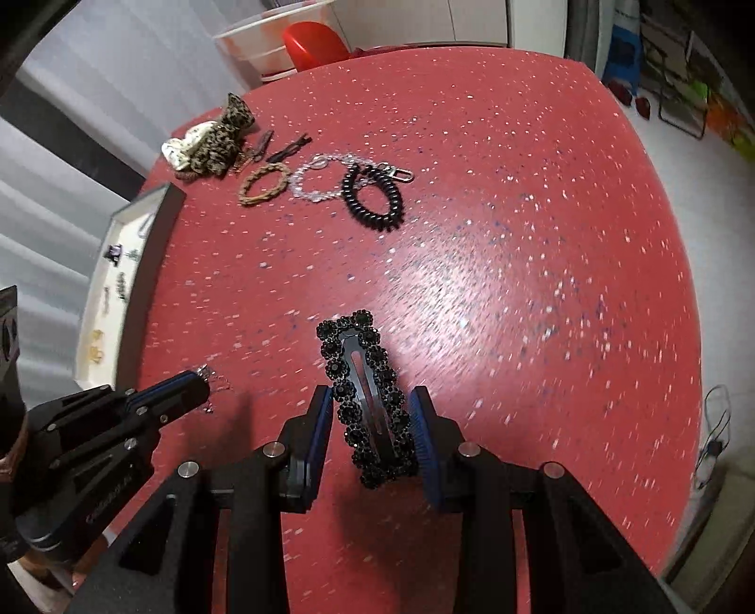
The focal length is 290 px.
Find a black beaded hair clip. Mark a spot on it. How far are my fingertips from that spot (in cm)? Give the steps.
Where the fingertips would meet: pixel (371, 402), depth ≈ 12.9 cm
Black beaded hair clip: pixel (373, 414), depth ≈ 11.8 cm
Forward = object depth - fingertip depth = 11.8 - 12.9 = -1.1 cm
Right of the fingertips ≈ 0.1 cm
Down from the fingertips ≈ 0.2 cm
Total distance = √(forward² + right² + down²) = √((-1.1)² + 0.1² + 0.2²) = 1.1 cm
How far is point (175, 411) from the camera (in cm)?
13.1
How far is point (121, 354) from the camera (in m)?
0.222
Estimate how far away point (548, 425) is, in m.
0.145
